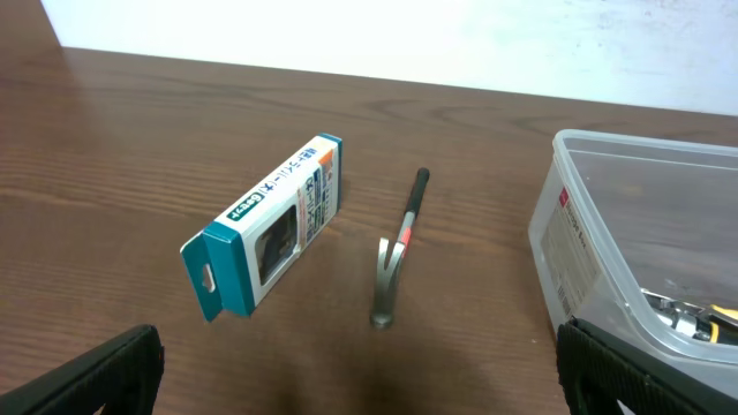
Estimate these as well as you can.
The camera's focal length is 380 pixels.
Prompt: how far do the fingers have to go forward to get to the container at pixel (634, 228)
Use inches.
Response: 8.7 in.

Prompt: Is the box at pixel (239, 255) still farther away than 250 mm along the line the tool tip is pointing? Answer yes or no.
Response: No.

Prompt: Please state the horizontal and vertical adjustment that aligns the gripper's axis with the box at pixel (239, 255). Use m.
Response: Left: 0.079 m and down: 0.051 m.

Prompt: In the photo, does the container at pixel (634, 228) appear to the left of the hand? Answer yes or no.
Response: No.

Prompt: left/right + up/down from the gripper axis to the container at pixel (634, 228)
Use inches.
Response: Right: 9.3 in and down: 3.6 in.

